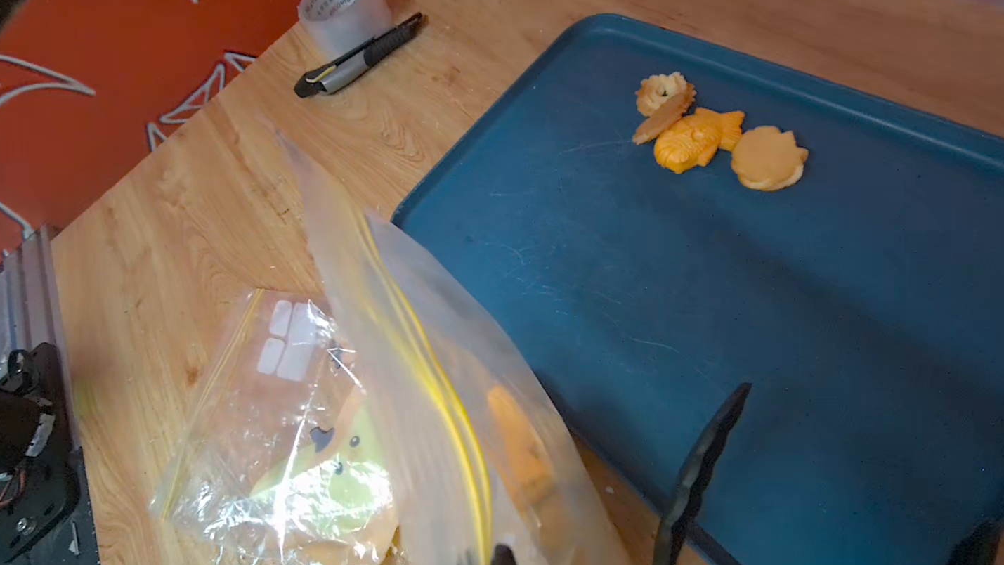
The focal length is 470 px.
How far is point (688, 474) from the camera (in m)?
0.211
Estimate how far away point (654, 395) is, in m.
0.274
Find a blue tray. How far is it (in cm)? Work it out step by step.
Position in the image: (929, 299)
Endpoints: (610, 463), (935, 117)
Apparent span = √((935 - 610)² + (463 - 117)²) = 475 px
True span ≈ 27.4 cm
Depth = focal length · true span / apparent span = 470 · 27.4 / 475 = 27.1 cm
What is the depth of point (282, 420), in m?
0.358
